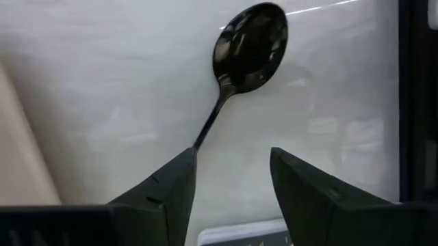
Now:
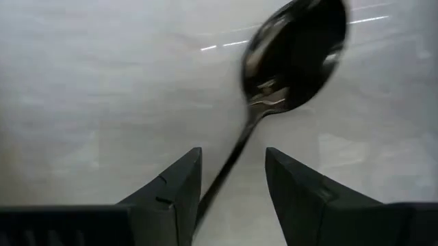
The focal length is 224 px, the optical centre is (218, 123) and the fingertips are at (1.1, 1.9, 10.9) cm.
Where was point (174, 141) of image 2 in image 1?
[166, 111]
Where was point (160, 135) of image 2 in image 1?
[156, 106]
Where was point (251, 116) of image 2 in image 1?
[221, 94]
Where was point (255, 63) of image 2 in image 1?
[222, 51]
